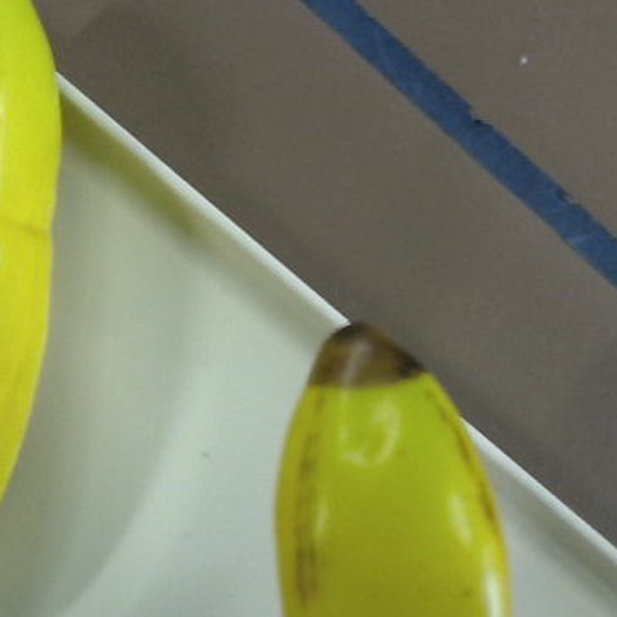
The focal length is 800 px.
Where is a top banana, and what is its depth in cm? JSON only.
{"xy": [391, 549], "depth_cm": 12.9}
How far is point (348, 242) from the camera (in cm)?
20.5
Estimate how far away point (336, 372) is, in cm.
14.7
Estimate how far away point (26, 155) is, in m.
0.158
